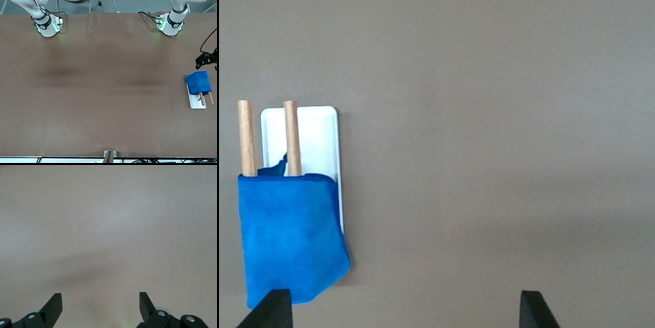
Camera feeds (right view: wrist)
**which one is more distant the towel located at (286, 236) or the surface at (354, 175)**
surface at (354, 175)

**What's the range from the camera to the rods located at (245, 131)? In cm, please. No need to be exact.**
42

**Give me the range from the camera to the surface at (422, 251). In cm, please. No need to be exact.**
56

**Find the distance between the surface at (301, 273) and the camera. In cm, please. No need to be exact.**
46

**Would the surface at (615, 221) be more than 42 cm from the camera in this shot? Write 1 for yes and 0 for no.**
1

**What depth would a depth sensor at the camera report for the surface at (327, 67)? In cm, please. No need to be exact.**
55

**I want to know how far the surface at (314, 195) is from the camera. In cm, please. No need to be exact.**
48

